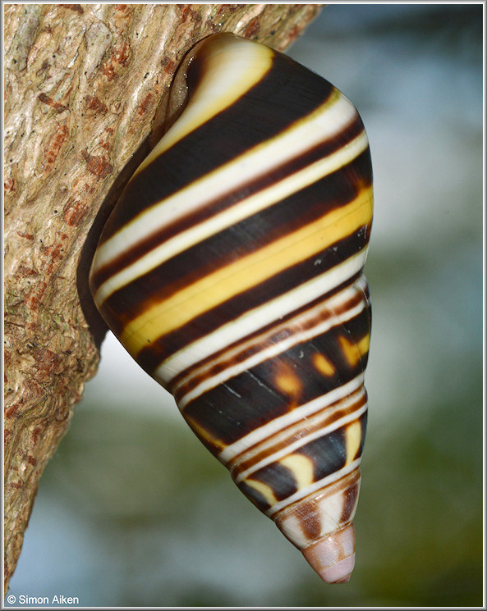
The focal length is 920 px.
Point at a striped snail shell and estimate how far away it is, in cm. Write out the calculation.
Position in the image: (254, 284)
Edges: (221, 34), (323, 579)
Apparent size = √((323 - 221)² + (579 - 34)²) = 554 px
Physical size ≈ 4.9 cm
Distance = focal length × physical size / apparent size = 920 × 4.9 / 554 = 8.1 cm
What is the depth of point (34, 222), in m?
0.09
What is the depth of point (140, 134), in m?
0.09
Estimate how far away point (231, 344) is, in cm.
7.9
